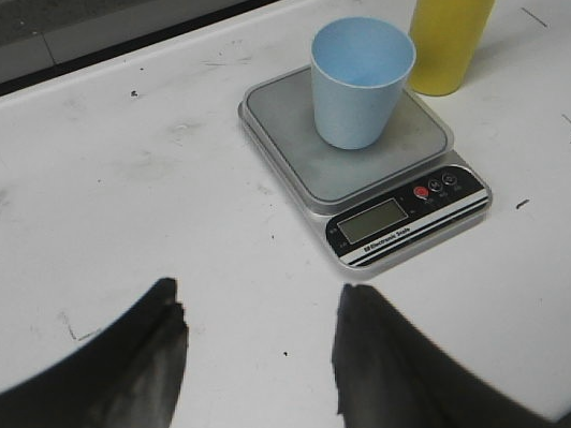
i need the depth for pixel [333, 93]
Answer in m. 0.377 m
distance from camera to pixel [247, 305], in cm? 40.1 cm
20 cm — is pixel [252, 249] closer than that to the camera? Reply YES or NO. NO
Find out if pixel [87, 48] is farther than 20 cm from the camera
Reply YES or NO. YES
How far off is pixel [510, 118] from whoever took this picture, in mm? 512 mm
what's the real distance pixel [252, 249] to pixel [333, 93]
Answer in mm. 139 mm
